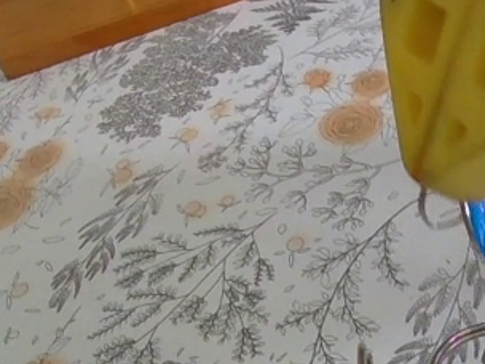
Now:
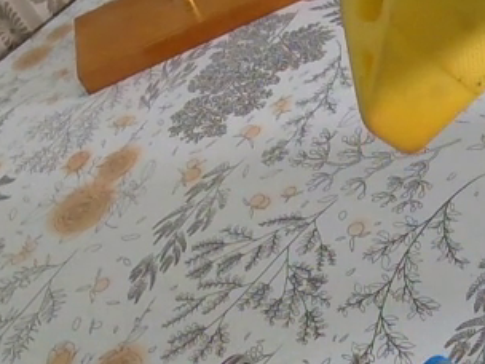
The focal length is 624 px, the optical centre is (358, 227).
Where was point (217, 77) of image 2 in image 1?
[152, 73]
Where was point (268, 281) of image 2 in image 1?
[203, 295]
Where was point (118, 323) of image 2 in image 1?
[38, 333]
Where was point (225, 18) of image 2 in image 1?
[162, 11]
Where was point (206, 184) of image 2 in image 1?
[138, 187]
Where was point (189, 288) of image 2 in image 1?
[117, 298]
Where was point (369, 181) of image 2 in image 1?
[309, 195]
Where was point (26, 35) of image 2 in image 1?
out of view
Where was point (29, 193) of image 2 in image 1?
out of view
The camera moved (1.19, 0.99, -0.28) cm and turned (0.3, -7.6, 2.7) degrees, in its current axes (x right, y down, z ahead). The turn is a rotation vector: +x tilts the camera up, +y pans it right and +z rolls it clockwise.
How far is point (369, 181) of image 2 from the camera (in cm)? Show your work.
Match in image 1: (309, 195)
Lens distortion: small
Without the rotation = (309, 195) rotated by (-0.3, 7.6, -2.7) degrees = (391, 199)
Shift in x = 391 - 369 = 22 px
Pixels from centre = 391 - 358 = 33 px
Depth = (focal length * move right - pixels from centre * move ahead) / shift = (624 * 1.19 - 33 * (-0.28)) / 22 = (742.56 - (-9.24)) / 22 = 751.8 / 22 = 34.2 cm
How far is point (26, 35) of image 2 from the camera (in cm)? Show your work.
Match in image 1: out of view, so can't triangulate
Estimated depth ~ 63.3 cm
